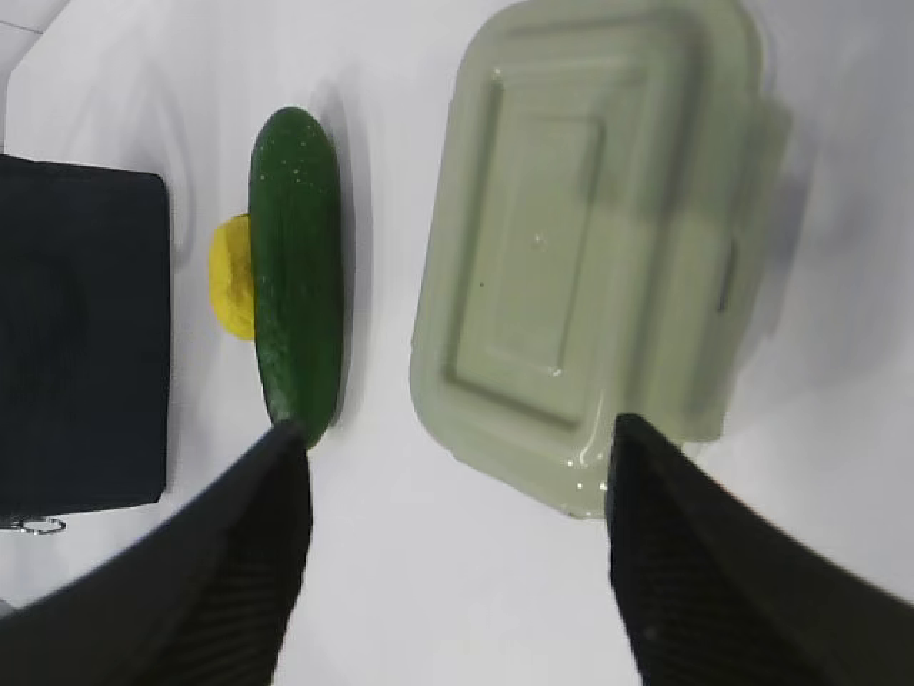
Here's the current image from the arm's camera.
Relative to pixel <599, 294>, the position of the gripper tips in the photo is lower.
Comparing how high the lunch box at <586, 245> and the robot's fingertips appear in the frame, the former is higher.
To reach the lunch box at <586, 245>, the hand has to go right.
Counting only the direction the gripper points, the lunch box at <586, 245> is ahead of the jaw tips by 0.08m.
